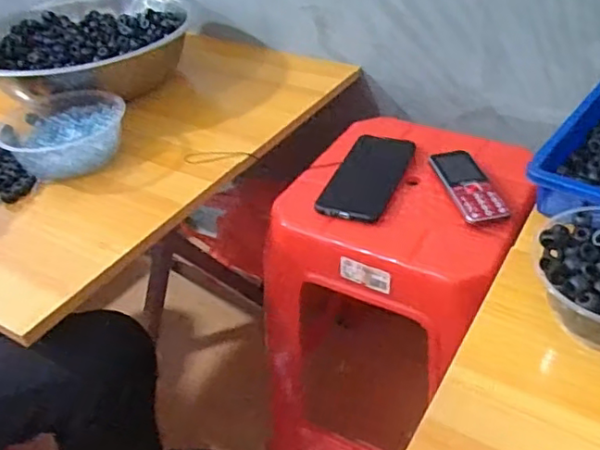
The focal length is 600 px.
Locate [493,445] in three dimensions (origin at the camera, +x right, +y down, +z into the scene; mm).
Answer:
(139, 158, 433)

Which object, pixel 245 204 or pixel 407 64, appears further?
pixel 245 204

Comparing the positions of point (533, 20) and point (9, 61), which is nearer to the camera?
point (533, 20)

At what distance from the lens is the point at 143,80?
36.78 inches

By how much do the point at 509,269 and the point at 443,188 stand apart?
175mm

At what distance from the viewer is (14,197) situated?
761 mm

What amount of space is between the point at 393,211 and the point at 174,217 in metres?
0.246

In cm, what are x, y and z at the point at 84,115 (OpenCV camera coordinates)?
(-27.2, -14.1, 79.4)

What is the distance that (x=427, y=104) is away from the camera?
89.8 cm

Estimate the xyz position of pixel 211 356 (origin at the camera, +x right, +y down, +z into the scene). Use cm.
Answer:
(-16.3, 24.6, 118.2)

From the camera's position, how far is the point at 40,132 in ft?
2.661

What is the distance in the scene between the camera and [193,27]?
41.57 inches

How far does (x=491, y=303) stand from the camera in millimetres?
524

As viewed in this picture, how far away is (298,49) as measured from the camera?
0.995m

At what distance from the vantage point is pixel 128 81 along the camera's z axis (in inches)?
36.29

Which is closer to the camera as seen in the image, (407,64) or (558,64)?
(558,64)

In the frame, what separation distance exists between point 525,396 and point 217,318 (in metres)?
0.839

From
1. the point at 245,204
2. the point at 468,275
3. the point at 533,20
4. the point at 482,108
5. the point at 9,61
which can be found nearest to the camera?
the point at 468,275

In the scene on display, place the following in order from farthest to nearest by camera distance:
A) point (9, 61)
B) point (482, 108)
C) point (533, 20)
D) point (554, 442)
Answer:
point (9, 61), point (482, 108), point (533, 20), point (554, 442)

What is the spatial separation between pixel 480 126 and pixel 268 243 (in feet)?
1.224

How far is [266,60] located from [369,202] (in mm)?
419

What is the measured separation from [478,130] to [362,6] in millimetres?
256

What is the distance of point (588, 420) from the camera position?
0.438 meters
